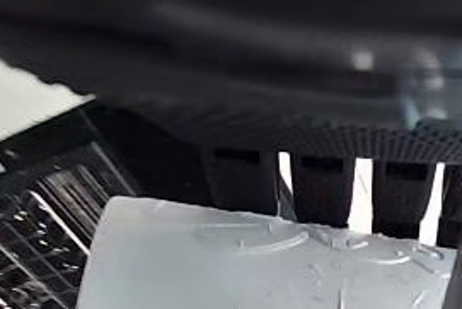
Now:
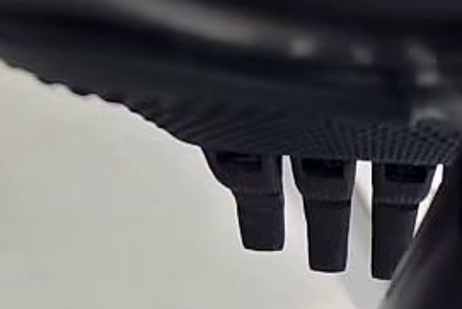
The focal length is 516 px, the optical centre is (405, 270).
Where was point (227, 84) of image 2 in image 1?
on the gripper
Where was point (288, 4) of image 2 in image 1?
on the gripper
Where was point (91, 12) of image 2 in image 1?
on the gripper
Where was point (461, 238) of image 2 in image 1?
on the gripper
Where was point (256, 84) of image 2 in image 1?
on the gripper
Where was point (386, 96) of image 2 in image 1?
on the gripper
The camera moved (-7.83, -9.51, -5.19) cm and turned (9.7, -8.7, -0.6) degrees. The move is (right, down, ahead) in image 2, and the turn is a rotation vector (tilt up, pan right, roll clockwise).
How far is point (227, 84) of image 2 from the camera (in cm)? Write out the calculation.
Same point in image 1: it moves with the camera, so can't triangulate
Depth ≈ 5.6 cm
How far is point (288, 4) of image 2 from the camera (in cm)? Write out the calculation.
Same point in image 1: it moves with the camera, so can't triangulate
Depth ≈ 4.7 cm
